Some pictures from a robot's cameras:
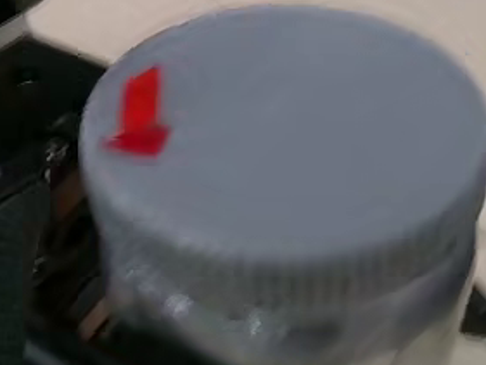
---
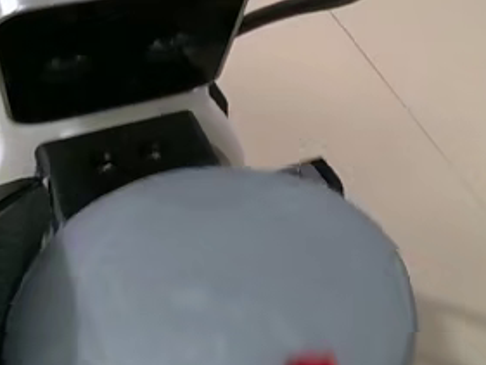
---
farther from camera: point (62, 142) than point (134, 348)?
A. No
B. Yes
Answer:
B
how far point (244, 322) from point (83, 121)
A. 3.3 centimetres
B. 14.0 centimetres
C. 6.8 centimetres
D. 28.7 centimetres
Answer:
C
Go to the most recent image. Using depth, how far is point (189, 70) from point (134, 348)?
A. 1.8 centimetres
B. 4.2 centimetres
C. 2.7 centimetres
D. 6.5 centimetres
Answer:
D
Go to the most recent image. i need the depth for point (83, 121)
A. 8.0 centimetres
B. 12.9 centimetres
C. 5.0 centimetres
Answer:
B
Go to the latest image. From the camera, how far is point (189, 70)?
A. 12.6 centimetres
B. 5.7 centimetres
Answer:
A
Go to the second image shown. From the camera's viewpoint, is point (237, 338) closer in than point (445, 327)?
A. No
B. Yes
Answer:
B
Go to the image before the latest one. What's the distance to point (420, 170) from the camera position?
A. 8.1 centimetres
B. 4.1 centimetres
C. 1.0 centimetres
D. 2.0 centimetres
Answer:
A
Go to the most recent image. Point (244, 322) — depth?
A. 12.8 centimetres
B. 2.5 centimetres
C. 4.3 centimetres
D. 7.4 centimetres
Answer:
D
